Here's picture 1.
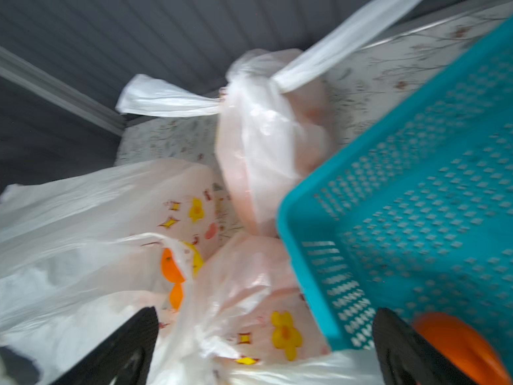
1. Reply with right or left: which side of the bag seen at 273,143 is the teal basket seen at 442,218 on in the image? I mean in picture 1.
right
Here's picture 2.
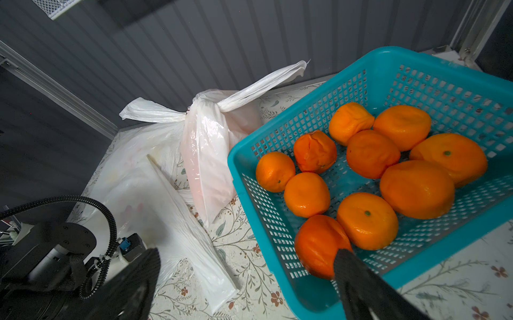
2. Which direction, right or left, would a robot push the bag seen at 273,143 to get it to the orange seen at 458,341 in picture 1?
right
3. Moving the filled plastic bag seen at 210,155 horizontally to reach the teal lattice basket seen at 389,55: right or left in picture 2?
right
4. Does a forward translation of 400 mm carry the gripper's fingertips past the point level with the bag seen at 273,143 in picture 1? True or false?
True
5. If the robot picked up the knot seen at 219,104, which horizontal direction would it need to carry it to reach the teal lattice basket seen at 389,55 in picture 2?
right
